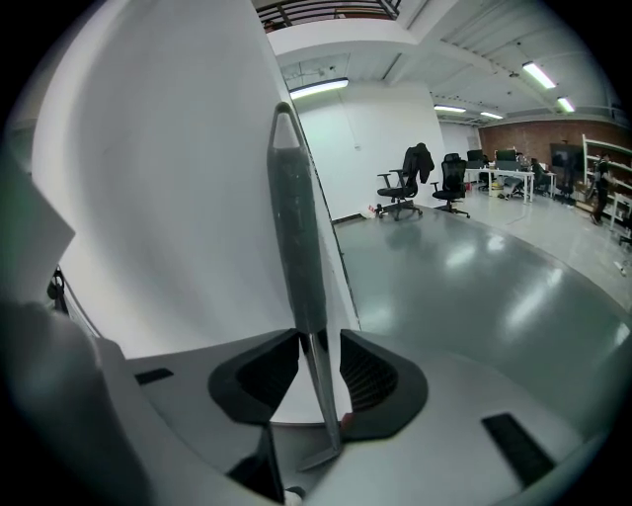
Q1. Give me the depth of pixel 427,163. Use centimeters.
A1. From where the picture was taken, pixel 427,163 is about 175.8 centimeters away.

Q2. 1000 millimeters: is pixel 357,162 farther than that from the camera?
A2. Yes.

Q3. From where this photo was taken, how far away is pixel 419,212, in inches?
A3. Along the camera's viewing axis, pixel 419,212 is 84.0 inches out.

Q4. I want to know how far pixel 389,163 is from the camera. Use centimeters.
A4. From the lens, pixel 389,163 is about 239.1 centimeters away.

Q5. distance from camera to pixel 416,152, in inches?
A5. The range from the camera to pixel 416,152 is 68.7 inches.

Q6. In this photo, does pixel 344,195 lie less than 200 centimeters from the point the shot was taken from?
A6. No.

